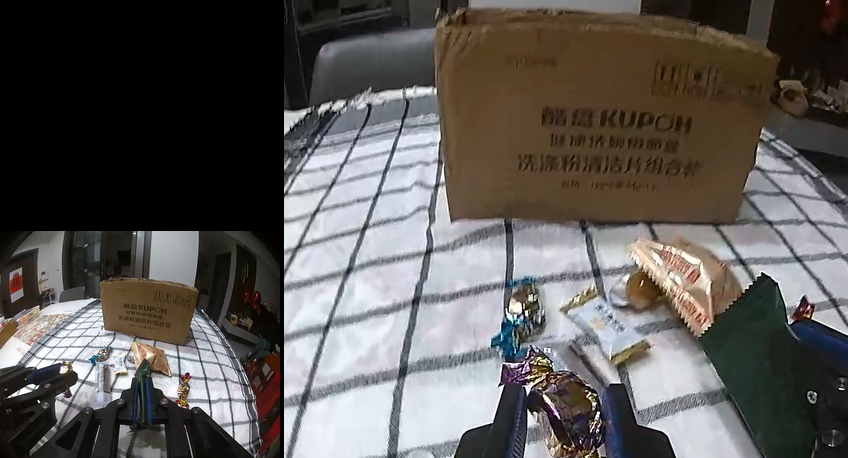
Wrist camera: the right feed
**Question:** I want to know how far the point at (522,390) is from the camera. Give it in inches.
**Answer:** Somewhere near 4.4 inches.

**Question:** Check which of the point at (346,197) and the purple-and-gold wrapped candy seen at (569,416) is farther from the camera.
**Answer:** Farther: the point at (346,197)

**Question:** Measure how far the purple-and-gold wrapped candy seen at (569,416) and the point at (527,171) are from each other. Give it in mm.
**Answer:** About 200 millimeters.

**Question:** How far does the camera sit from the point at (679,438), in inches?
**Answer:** Somewhere near 6.8 inches.

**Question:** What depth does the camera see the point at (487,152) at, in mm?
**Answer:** I'd estimate 269 millimeters.

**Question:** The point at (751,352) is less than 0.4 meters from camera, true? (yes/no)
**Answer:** Yes

